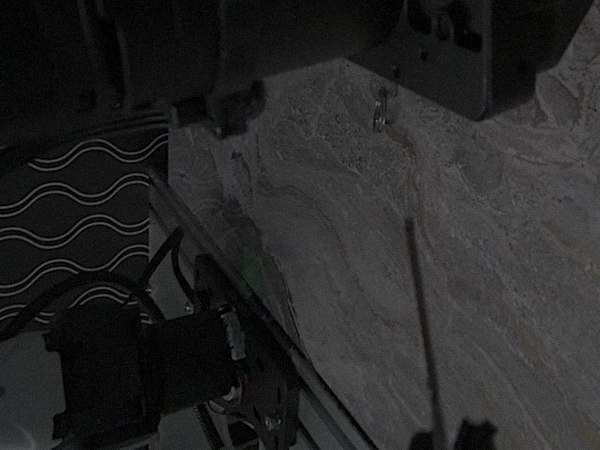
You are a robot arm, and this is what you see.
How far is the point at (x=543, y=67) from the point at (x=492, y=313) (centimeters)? roughly 15.7 cm
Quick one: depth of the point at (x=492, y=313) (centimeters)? 25.2 cm or so.
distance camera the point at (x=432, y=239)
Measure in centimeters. It's roughly 28.3 cm from the lens.
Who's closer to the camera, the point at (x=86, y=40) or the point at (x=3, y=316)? The point at (x=86, y=40) sits closer.
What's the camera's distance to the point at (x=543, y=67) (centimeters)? I'd estimate 11.2 cm.
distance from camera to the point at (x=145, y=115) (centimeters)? About 11.7 cm.
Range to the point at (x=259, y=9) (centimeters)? The camera is 10.6 cm from the point at (x=259, y=9).
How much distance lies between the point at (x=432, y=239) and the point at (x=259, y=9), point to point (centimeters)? I get 19.5 cm.
